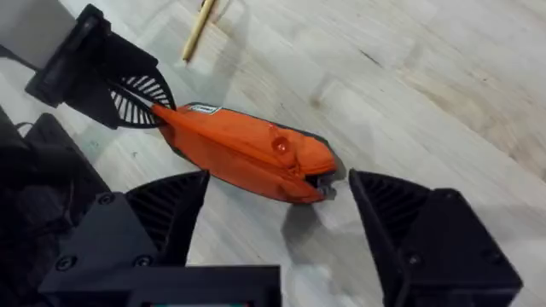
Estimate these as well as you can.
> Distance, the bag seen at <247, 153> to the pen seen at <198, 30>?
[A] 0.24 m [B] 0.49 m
[A] 0.24 m
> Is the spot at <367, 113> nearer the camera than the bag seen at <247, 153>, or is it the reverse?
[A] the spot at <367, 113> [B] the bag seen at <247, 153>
[B] the bag seen at <247, 153>
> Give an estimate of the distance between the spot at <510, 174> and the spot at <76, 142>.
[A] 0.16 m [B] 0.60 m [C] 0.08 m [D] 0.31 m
[B] 0.60 m
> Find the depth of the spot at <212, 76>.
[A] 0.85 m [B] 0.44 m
[B] 0.44 m
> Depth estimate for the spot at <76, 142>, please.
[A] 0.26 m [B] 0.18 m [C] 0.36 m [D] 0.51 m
[D] 0.51 m
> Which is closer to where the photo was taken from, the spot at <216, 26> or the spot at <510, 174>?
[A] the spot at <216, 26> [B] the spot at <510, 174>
[B] the spot at <510, 174>
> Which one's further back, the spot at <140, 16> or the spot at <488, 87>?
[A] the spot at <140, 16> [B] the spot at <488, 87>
[A] the spot at <140, 16>
